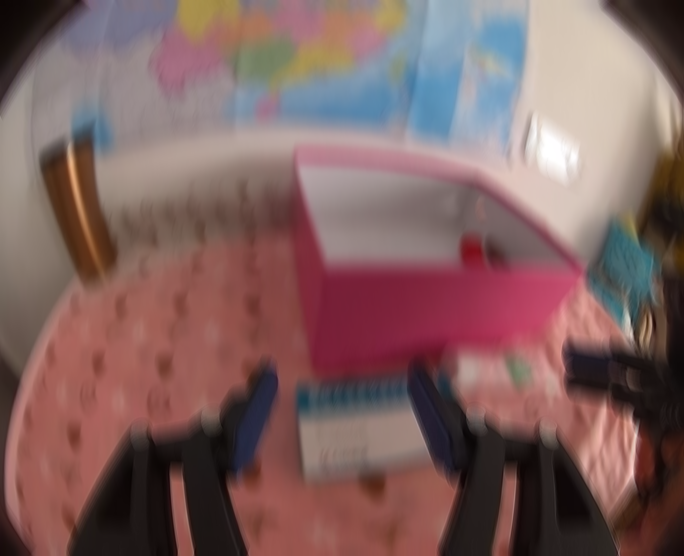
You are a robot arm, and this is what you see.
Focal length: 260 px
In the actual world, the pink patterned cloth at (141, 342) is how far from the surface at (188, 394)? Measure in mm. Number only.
80
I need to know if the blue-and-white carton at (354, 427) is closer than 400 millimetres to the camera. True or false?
true
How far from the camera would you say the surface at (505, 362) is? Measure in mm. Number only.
194
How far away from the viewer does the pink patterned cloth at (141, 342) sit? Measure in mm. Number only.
189
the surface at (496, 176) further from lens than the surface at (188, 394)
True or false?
true
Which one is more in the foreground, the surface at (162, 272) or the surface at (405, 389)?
surface at (405, 389)
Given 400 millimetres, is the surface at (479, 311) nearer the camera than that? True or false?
true
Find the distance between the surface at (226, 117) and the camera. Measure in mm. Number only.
262
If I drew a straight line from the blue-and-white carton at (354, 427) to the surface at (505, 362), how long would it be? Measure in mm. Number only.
143
